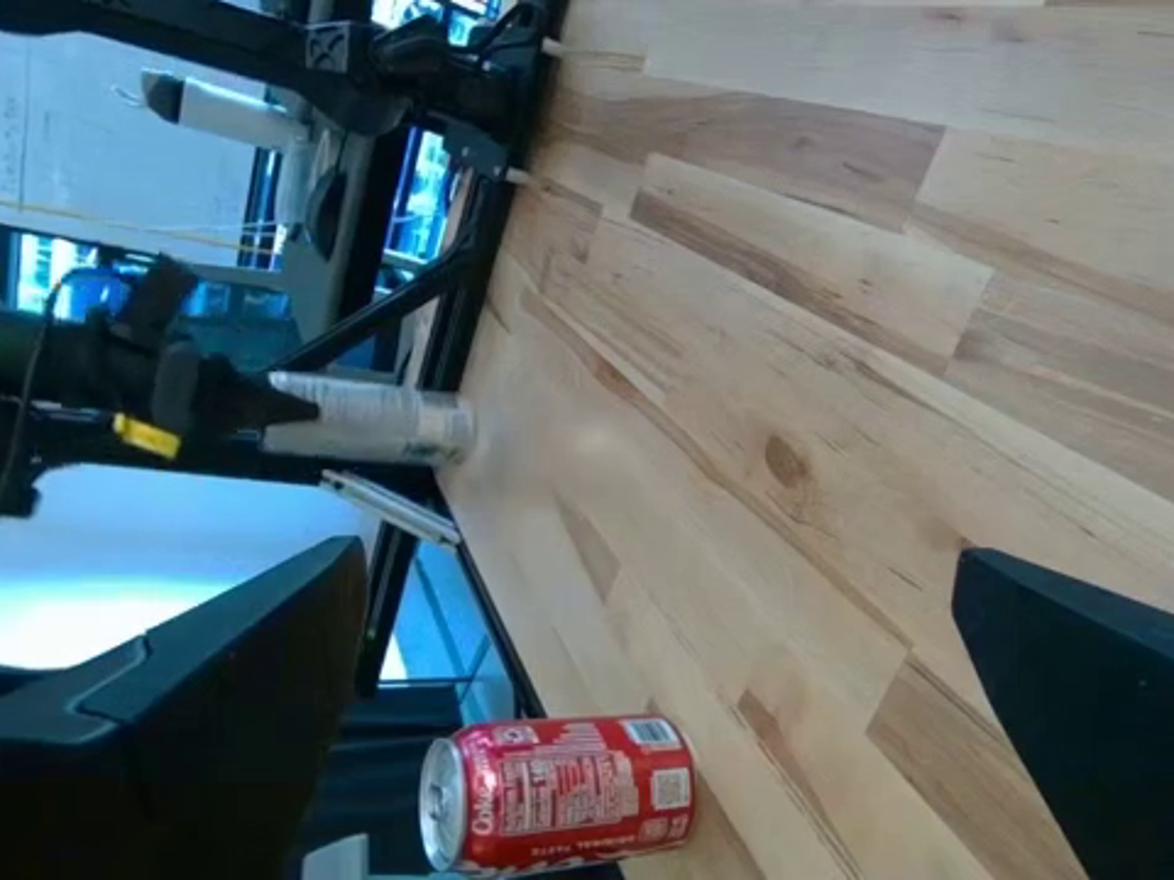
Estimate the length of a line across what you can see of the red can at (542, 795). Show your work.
True span ~ 12.9 cm
Edges: (422, 802), (693, 788)
Span in pixels = sqrt((693 - 422)**2 + (802 - 788)**2) = 271 px
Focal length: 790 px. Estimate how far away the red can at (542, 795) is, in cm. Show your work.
Depth = focal length * true span / span in pixels = 790 * 12.9 / 271 = 37.6 cm
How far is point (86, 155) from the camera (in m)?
2.386
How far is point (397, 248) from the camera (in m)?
1.118
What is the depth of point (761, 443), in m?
0.382
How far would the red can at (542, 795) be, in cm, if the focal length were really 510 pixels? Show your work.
Depth = focal length * true span / span in pixels = 510 * 12.9 / 271 = 24.3 cm
